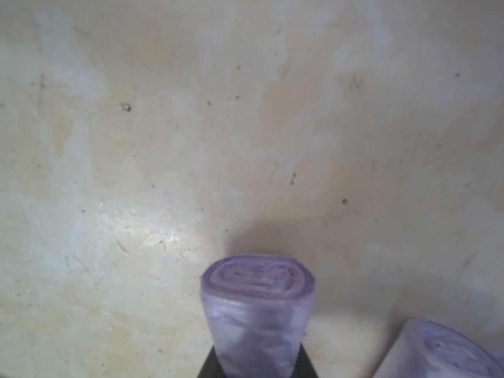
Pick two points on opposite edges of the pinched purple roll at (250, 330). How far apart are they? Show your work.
Actual size ~ 2.8 cm
Edges: (210, 330), (304, 330)
Size in the image = 304 - 210 = 94 px
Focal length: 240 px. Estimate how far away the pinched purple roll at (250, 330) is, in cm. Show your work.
Distance = focal length * actual size / size in the image = 240 * 2.8 / 94 = 7.1 cm
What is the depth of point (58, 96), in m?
0.081
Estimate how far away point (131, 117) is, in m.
0.082
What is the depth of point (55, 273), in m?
0.103
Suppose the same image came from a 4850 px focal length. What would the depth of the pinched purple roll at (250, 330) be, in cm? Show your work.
Distance = focal length * actual size / size in the image = 4850 * 2.8 / 94 = 144.5 cm
